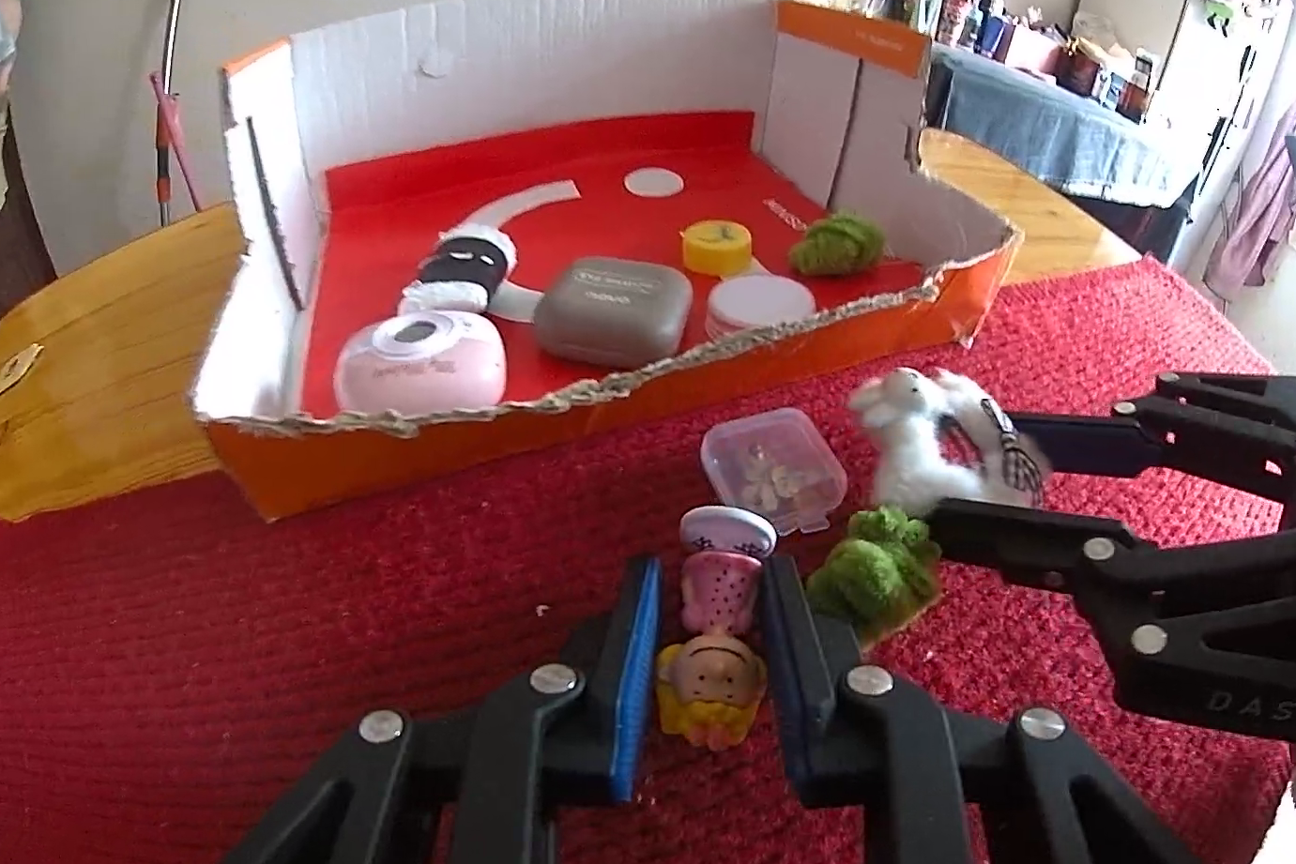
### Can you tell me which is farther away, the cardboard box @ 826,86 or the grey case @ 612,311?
the cardboard box

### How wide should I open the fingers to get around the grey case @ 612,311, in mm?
about 48 millimetres

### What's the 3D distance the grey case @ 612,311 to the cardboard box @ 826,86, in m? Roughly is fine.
about 0.20 metres

